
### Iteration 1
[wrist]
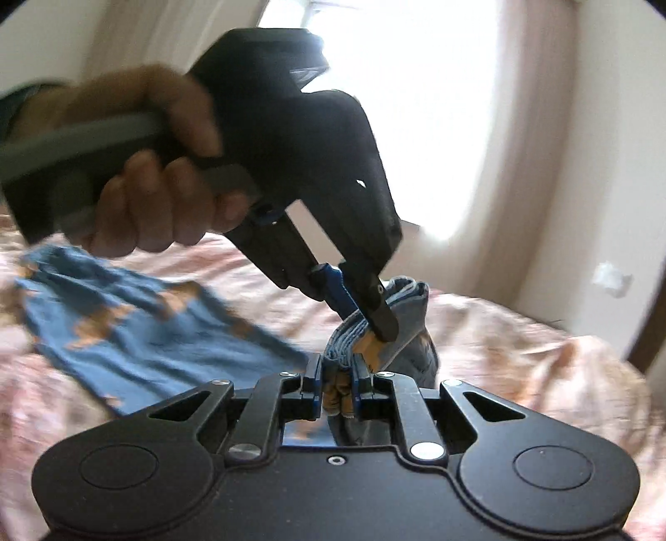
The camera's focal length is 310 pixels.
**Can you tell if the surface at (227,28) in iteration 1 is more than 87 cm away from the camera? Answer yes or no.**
yes

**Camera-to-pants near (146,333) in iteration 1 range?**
28.3 cm


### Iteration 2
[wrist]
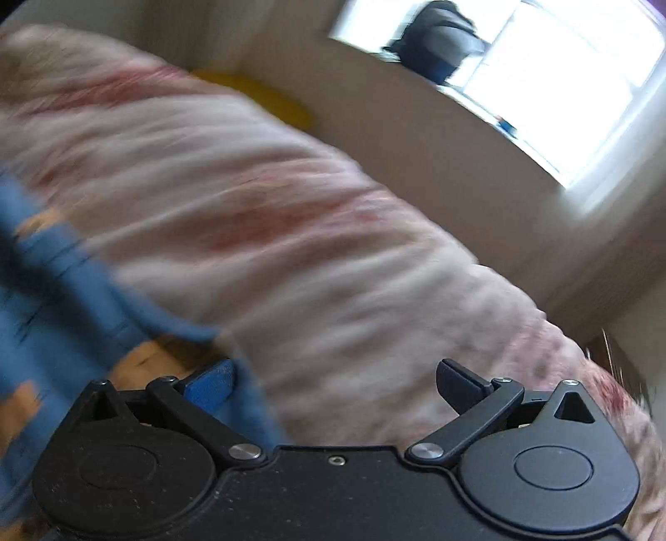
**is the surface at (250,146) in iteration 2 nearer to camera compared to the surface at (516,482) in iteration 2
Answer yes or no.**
no

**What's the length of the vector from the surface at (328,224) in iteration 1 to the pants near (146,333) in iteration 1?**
26.4 cm

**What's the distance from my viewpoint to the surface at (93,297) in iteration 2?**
11.6 cm

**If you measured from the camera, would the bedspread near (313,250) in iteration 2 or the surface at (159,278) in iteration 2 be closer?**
the surface at (159,278) in iteration 2

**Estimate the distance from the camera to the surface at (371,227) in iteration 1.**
13.1 cm

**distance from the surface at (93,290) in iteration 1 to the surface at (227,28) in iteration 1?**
204.1 cm

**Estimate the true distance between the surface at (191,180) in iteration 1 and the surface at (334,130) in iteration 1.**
5.9 cm

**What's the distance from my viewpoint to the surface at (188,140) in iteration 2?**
19.8 cm

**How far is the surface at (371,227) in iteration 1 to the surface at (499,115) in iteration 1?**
177.7 cm

